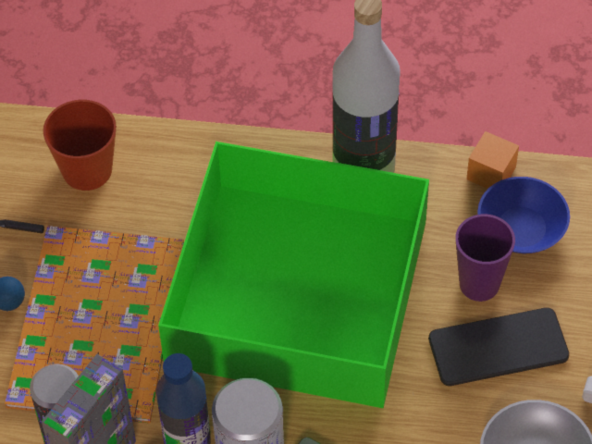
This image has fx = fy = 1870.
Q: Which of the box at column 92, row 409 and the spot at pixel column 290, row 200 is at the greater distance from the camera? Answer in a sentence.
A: In this photo, of the box at column 92, row 409 and the spot at pixel column 290, row 200, the more distant one is the spot at pixel column 290, row 200.
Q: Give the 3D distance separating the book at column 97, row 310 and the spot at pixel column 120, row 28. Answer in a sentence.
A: The book at column 97, row 310 and the spot at pixel column 120, row 28 sit about 4.8 feet from each other.
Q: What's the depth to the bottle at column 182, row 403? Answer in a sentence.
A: Relative to the camera, the bottle at column 182, row 403 sits at a depth of 6.4 feet.
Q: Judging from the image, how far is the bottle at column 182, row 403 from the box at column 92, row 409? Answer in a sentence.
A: From the bottle at column 182, row 403 to the box at column 92, row 409 it is 0.3 feet.
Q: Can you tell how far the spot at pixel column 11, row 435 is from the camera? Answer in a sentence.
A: The camera sees the spot at pixel column 11, row 435 at a depth of 6.8 feet.
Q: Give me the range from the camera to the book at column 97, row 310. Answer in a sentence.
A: The z-distance from the camera to the book at column 97, row 310 is 7.0 feet.
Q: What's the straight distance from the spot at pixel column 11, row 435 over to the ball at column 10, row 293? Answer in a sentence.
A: The estimated distance from the ball at column 10, row 293 to the spot at pixel column 11, row 435 is 0.5 feet.
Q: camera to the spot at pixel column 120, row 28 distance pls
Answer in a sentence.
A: The estimated depth of the spot at pixel column 120, row 28 from the camera is 11.6 feet.
